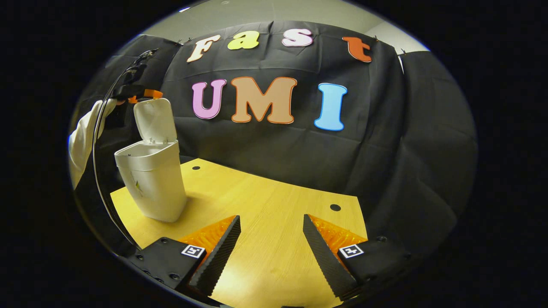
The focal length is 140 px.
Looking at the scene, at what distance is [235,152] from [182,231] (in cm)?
63.3

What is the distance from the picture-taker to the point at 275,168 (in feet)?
2.774

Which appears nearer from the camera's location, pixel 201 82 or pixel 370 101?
pixel 370 101

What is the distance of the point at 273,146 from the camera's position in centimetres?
78.9

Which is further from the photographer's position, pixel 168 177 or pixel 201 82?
pixel 201 82

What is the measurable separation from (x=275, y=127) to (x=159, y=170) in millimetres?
611

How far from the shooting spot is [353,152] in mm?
678

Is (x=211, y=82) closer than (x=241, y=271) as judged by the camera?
No

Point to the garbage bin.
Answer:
(150,182)

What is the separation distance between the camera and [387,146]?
593 millimetres

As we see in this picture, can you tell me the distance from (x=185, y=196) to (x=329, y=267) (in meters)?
0.572

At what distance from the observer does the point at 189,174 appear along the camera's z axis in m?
0.726

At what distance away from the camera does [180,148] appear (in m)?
0.978

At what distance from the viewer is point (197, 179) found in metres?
0.688

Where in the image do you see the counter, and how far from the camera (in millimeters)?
(274, 226), 440 millimeters

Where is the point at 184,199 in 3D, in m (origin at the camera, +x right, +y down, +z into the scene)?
(-0.343, 0.144, 0.467)

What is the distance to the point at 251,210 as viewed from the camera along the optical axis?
51.7 cm

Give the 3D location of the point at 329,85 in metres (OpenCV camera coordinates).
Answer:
(0.303, -0.487, 0.565)

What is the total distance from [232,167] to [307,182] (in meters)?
0.497
